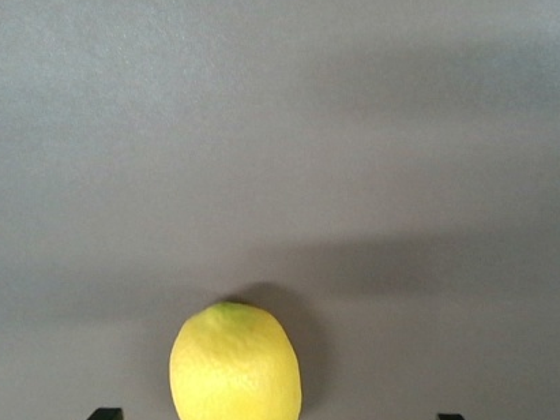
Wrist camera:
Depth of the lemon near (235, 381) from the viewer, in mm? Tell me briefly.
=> Estimated at 232 mm.
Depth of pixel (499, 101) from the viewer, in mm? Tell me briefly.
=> Estimated at 253 mm.
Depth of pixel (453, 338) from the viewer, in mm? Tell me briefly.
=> Estimated at 284 mm.
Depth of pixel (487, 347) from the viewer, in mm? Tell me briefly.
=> Estimated at 284 mm.
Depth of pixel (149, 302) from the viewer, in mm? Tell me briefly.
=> Estimated at 289 mm.
